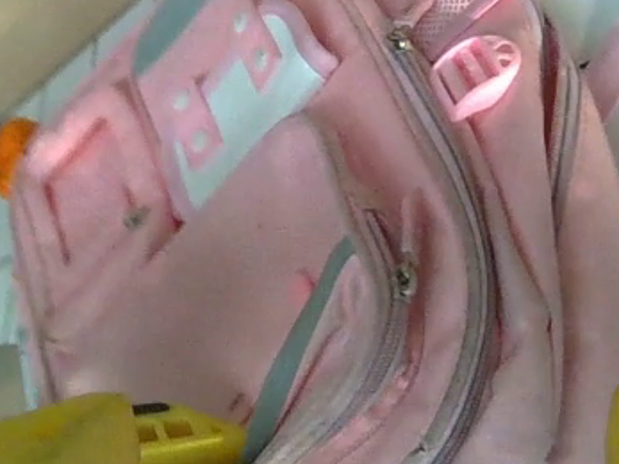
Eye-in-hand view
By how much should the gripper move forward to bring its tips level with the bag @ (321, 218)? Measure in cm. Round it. About 18 cm along the axis.
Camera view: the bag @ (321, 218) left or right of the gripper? Left!
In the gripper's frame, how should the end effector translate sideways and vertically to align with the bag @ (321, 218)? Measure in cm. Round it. It's 1 cm to the left and 7 cm down in the gripper's frame.
